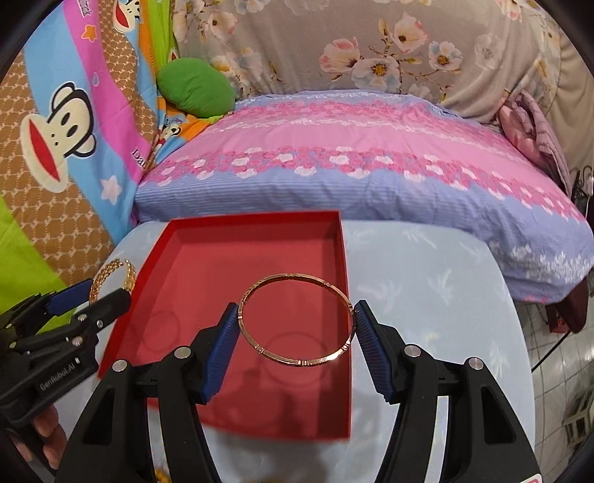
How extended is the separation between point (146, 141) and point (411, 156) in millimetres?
633

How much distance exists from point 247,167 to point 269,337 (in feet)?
1.035

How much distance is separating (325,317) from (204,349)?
166 mm

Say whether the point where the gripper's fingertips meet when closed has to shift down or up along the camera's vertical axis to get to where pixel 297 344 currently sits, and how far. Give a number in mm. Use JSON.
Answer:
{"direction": "down", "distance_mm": 55}

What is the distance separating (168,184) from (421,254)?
18.53 inches

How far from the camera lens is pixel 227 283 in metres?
0.270

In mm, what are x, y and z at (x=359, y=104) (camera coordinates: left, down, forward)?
(-230, -550, 724)

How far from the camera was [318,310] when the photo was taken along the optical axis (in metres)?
0.234

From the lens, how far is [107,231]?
1.094ft

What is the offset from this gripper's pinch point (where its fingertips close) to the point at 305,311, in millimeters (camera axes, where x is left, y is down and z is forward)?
(-6, 28, 105)

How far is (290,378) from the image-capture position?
186 millimetres

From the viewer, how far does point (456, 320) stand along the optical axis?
20.1 cm

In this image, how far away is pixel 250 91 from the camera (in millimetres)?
883

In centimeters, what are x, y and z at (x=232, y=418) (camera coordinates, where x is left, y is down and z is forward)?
(5.9, 15.1, 16.0)

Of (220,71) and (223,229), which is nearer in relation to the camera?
(223,229)

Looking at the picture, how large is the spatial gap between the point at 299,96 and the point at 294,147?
1.924 feet

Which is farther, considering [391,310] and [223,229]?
[223,229]

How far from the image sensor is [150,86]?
0.476m

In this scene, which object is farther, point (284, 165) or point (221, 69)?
point (221, 69)

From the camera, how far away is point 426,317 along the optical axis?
21.0cm

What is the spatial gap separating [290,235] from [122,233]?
0.369 meters

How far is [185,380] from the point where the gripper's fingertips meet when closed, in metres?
0.079

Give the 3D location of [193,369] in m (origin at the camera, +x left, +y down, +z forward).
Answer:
(0.037, 0.042, 0.067)

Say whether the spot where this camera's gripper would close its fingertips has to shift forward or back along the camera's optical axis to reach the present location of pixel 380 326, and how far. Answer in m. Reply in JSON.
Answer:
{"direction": "back", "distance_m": 0.040}

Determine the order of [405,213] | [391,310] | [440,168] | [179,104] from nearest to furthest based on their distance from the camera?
[391,310] → [405,213] → [440,168] → [179,104]

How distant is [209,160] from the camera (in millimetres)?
451

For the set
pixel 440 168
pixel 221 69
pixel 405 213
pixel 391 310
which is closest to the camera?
pixel 391 310
